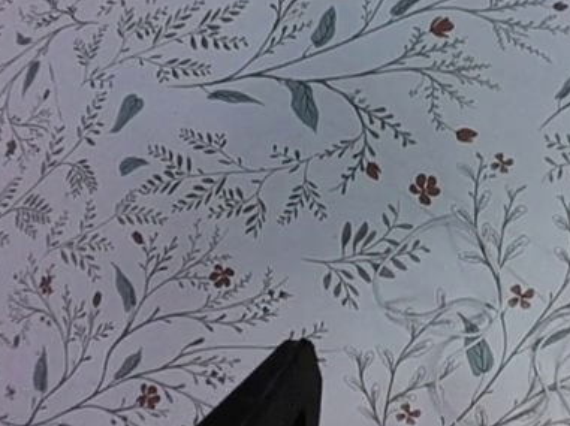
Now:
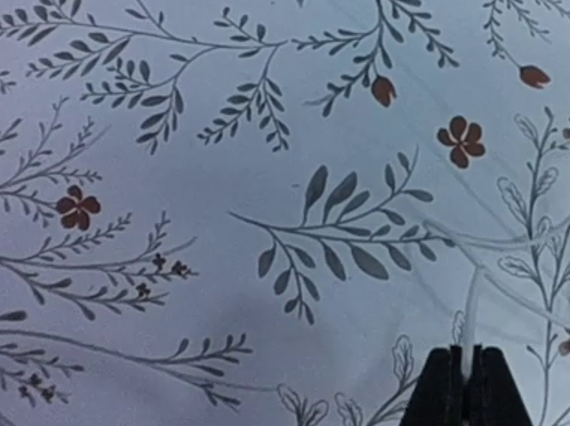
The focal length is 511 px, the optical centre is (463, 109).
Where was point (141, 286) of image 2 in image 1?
[264, 308]
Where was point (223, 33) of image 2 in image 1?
[277, 161]
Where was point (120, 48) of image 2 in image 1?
[222, 184]
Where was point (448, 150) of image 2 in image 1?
[417, 196]
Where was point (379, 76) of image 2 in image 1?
[369, 163]
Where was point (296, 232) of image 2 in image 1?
[341, 261]
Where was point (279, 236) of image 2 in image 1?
[331, 266]
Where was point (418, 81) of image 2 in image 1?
[392, 159]
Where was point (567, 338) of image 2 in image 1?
[513, 296]
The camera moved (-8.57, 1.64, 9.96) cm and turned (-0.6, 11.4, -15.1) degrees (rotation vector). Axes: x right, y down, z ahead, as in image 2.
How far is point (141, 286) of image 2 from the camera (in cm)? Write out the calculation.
Match in image 1: (264, 308)
Lens distortion: too large to triangulate
Depth ≈ 12.3 cm
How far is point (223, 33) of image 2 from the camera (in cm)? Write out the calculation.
Match in image 1: (277, 161)
Lens distortion: too large to triangulate
Depth ≈ 15.7 cm
